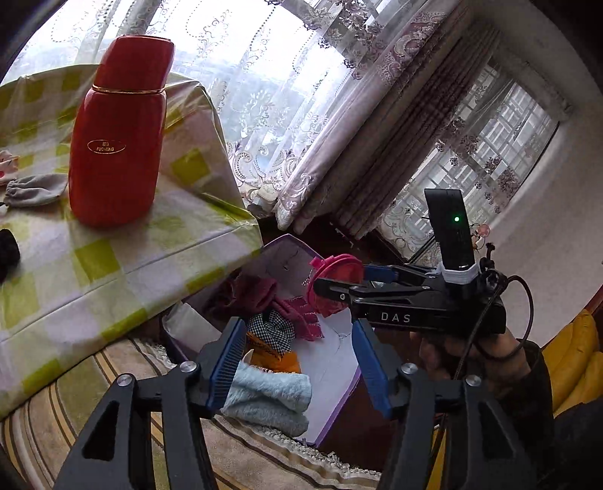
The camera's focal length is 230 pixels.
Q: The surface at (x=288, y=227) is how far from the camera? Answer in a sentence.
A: The depth of the surface at (x=288, y=227) is 142.9 cm.
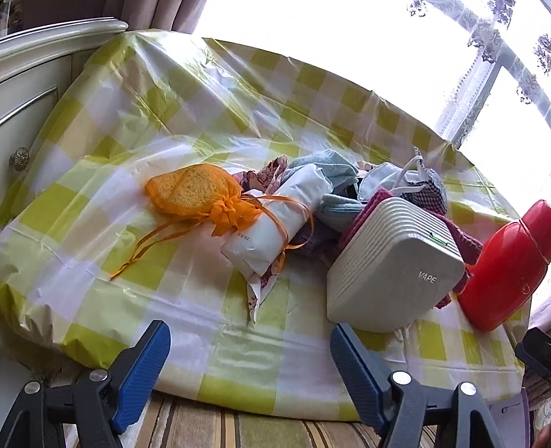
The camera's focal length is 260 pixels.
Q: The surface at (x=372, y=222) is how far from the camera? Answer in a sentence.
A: The depth of the surface at (x=372, y=222) is 19.5 cm.
